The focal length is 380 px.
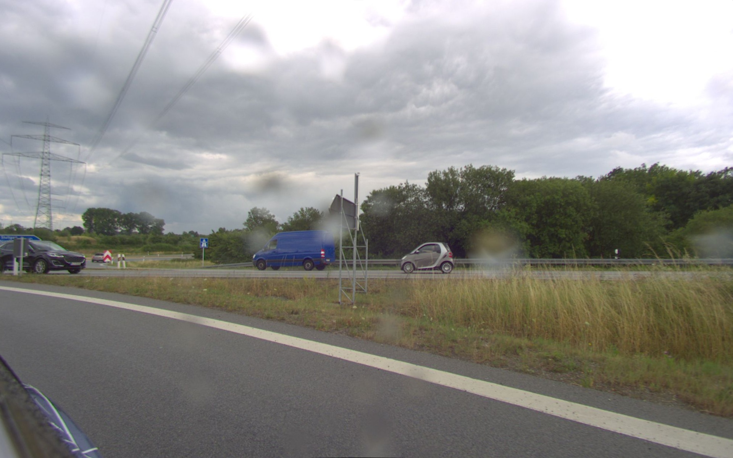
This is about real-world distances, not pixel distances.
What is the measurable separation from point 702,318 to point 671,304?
0.44 m

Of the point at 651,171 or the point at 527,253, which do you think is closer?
the point at 527,253

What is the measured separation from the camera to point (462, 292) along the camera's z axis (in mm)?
10116

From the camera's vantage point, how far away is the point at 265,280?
1361 centimetres

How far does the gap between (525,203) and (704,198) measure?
147 ft

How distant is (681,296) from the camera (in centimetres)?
691

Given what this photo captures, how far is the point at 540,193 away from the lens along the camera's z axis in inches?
1397

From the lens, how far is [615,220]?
34.5 m

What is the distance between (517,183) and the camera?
36.9 meters

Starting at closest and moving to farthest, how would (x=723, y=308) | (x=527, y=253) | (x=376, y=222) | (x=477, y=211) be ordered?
(x=723, y=308) < (x=527, y=253) < (x=477, y=211) < (x=376, y=222)

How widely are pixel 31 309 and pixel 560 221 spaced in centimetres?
3659

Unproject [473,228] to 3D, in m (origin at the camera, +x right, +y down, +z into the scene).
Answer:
(10.36, 0.10, 34.84)

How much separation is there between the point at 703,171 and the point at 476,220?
218 ft

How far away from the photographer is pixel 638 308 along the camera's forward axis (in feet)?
21.4

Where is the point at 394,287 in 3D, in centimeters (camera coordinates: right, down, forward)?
(104, 178, 1171)

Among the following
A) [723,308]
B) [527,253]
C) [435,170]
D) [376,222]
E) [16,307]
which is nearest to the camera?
[723,308]

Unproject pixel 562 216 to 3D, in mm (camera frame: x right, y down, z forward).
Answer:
(18157, -968, 34210)

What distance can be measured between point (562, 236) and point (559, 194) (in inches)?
148

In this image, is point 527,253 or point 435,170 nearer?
point 527,253

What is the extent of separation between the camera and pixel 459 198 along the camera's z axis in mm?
35879

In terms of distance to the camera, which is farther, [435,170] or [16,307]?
[435,170]

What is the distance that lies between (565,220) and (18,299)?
37.1 metres

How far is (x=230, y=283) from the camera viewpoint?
40.6ft
